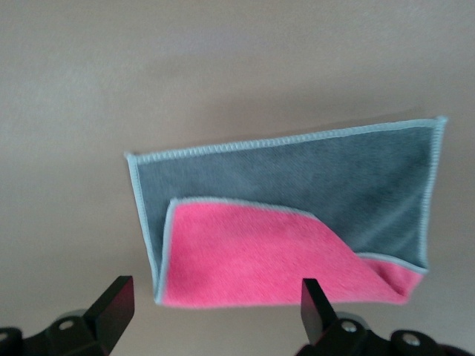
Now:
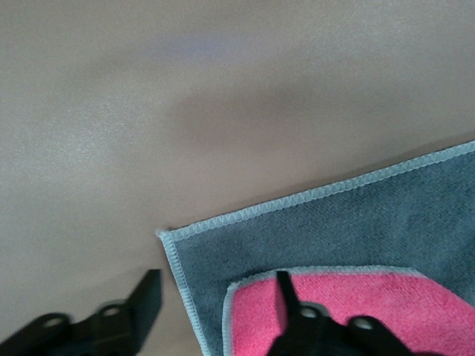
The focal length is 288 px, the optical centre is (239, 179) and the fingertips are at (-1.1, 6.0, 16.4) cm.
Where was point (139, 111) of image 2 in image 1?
[123, 61]
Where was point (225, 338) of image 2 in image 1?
[165, 243]
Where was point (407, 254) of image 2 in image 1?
[309, 202]
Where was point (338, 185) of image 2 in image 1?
[264, 141]
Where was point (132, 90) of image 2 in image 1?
[120, 44]
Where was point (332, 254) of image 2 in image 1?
[253, 193]
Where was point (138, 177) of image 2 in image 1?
[116, 111]
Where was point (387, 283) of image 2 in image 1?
[290, 220]
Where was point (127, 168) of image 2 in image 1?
[109, 102]
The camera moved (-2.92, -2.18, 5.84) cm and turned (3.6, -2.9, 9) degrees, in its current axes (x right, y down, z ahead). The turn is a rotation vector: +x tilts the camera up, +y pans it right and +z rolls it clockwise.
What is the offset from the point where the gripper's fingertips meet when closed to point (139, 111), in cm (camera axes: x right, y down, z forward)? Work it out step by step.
Match in image 1: (123, 61)
Lens distortion: small, but the parallax is too slight for a reliable depth
Depth ≈ 15.0 cm
Right of the camera = (x - centre x) * depth / focal length = (139 - 239) * 15.0 / 288 = -5.2 cm
Down from the camera = (y - centre y) * depth / focal length = (111 - 179) * 15.0 / 288 = -3.5 cm
From the fingertips = (right, down, depth) - fingertips = (-5.2, -3.5, 15.0) - (-1.1, 6.0, 16.4) = (-4.1, -9.5, -1.4) cm
If I closed now, would that point be between the fingertips? no
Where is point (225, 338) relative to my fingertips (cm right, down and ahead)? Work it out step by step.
Match in image 1: (165, 243)
Lens distortion: small
Corrected for the turn = (165, 243) rotated by (-3.6, 2.9, -9) degrees = (192, 271)
Disparity in y = 271 - 338 = -67 px
Pixels from centre = 271 - 179 = 92 px
Depth = (focal length * move down - pixels from centre * move ahead) / disparity = (288 * (-2.18) - 92 * 5.84) / (-67) = (-627.84 - 537.28) / (-67) = -1165.12 / (-67) = 17.4 cm
Right of the camera ≈ -0.9 cm
Down from the camera ≈ 9.8 cm
From the fingertips = (right, down, depth) - fingertips = (-0.9, 9.8, 17.4) - (-1.1, 6.0, 16.4) = (0.2, 3.8, 1.0) cm
If I closed now, would that point be between the fingertips? no
